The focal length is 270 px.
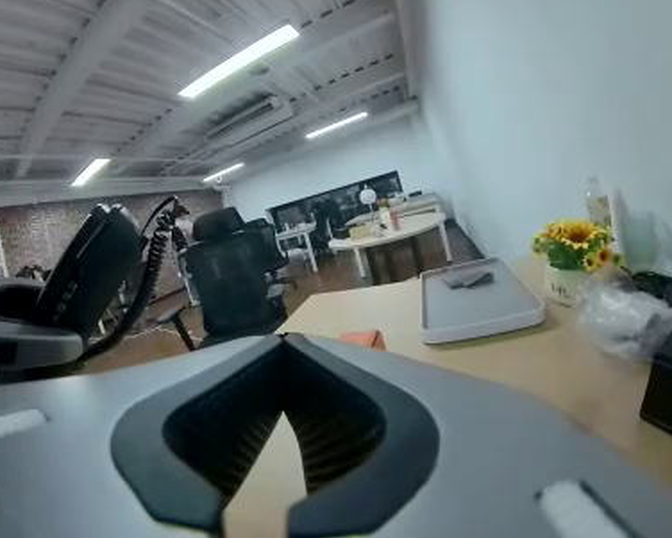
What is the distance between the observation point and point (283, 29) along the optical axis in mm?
1374

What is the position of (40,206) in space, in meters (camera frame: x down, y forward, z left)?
(-0.709, 2.662, 4.600)

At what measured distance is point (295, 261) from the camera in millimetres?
4615

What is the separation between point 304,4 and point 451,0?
1591 millimetres

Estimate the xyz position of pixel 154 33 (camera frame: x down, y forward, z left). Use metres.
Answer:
(-1.990, 1.418, 1.535)

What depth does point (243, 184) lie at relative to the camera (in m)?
4.361

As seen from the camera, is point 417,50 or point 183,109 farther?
point 183,109

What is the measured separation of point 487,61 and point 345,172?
11.398 ft

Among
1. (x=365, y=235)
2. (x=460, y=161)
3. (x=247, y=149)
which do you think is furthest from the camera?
(x=247, y=149)

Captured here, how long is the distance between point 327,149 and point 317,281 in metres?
2.232

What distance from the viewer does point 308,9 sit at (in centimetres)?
183.0

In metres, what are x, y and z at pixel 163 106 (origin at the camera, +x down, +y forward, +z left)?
(-2.057, 2.626, 2.232)

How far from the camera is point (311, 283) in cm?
379.0

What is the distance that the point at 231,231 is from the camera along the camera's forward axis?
1528 millimetres

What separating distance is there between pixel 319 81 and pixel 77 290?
4.270m

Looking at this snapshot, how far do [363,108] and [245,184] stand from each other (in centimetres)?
250.5

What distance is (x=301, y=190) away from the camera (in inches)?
173.81

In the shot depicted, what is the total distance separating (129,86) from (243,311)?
2791 millimetres

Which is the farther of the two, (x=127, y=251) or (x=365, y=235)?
(x=365, y=235)

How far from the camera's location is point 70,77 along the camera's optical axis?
1.138 meters

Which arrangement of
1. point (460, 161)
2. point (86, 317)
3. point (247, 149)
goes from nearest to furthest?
point (86, 317) < point (460, 161) < point (247, 149)

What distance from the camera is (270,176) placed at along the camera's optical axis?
433.2 centimetres

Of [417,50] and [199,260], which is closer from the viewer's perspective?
[199,260]
